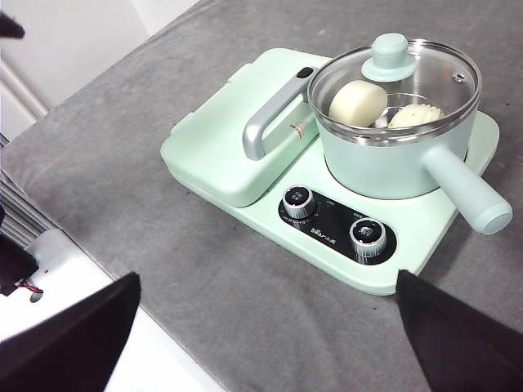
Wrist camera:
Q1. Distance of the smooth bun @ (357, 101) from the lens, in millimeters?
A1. About 394 millimeters.

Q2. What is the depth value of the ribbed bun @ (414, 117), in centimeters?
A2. About 35.9 centimeters.

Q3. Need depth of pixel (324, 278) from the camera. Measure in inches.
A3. About 16.0 inches.

